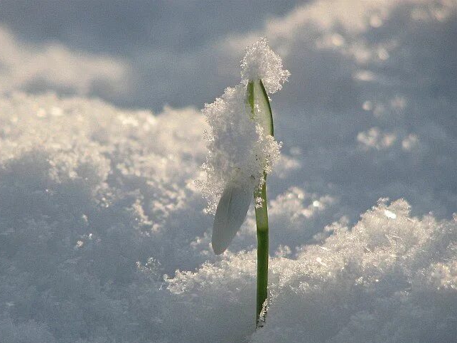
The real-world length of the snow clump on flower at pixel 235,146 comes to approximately 3.3 centimetres.
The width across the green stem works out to 0.3 centimetres.
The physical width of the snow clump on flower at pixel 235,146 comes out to 1.8 centimetres.
